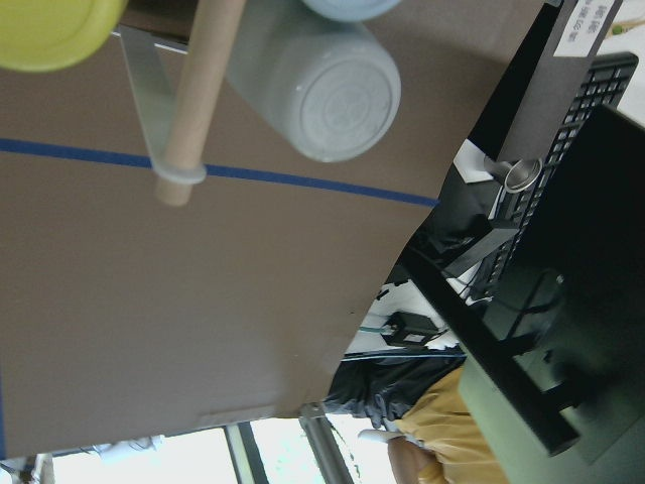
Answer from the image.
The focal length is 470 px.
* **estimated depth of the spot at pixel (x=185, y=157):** 17.1 cm.
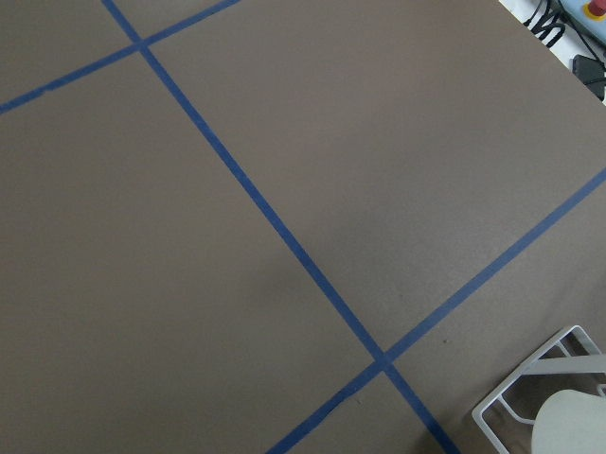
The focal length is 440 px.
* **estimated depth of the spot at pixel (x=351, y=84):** 46.9 cm.
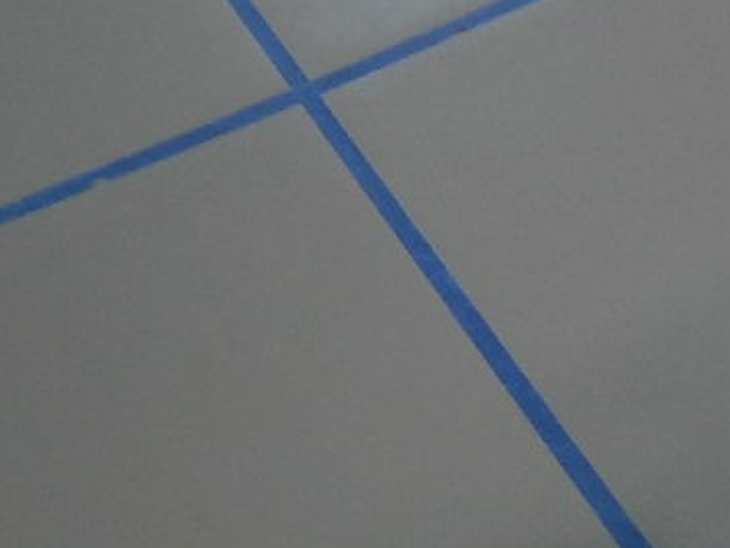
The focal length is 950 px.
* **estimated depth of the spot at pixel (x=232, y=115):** 44.8 cm.
